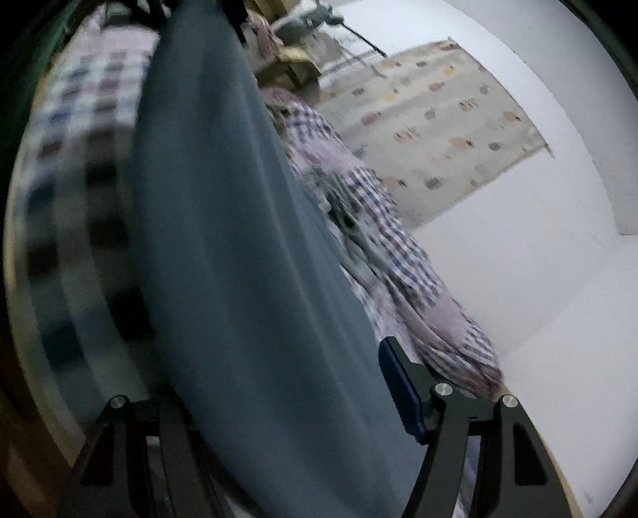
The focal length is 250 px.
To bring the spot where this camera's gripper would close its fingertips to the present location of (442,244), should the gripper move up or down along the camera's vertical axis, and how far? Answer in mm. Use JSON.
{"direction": "up", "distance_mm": 229}

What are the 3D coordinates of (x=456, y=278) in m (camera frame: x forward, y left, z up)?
(1.312, -0.857, -0.012)

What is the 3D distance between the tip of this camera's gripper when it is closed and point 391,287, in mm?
842

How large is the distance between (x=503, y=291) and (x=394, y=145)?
1.16 meters

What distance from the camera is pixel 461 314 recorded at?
3.161 ft

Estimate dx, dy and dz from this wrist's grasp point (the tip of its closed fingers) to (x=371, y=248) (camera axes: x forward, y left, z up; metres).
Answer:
(0.445, -0.133, 0.102)

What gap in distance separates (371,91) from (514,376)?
2055 mm

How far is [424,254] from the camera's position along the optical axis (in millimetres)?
995

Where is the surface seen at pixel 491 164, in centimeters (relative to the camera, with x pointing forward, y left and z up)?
(116.5, -114.5, 72.6)

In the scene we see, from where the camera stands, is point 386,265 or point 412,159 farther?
point 412,159

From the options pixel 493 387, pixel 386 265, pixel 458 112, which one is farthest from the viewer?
pixel 458 112

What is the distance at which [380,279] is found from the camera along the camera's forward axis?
1.848 feet

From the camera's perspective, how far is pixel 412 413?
6.9 cm

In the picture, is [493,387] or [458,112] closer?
[493,387]

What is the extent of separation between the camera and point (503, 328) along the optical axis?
1247 mm

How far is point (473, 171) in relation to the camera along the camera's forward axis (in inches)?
47.57

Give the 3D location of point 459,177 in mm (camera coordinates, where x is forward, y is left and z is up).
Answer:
(1239, -893, 613)

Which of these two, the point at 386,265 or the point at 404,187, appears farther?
the point at 404,187

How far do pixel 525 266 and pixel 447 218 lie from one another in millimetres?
672

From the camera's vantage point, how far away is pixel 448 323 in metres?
0.90

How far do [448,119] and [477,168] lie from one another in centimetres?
38.1

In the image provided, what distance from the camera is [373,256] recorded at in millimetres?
576

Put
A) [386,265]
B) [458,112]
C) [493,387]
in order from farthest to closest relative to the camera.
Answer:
[458,112], [493,387], [386,265]

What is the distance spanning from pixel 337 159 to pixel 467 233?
0.93 meters

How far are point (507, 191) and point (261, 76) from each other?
1.73 m

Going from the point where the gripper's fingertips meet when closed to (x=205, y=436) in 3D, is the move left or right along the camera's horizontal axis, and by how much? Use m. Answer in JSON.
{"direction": "left", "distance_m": 0.038}

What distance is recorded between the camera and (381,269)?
1.902 ft
